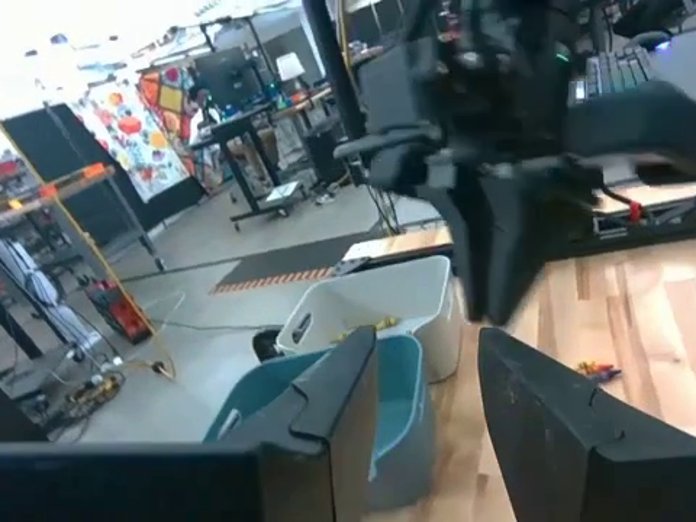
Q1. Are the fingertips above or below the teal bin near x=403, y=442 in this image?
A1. Above

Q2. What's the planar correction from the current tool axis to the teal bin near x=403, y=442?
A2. Right: 2 mm / down: 187 mm

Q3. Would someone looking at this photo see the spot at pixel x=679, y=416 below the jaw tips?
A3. Yes

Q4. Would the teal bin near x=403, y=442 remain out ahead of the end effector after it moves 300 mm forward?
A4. No

